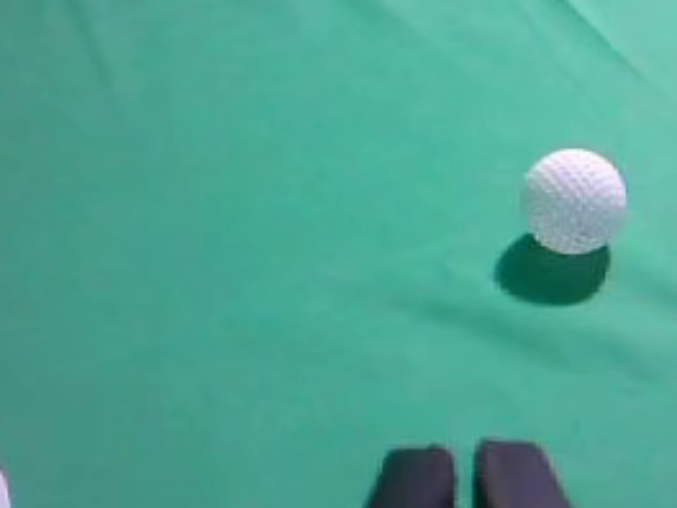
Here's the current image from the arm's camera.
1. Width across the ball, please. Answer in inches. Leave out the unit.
1.5
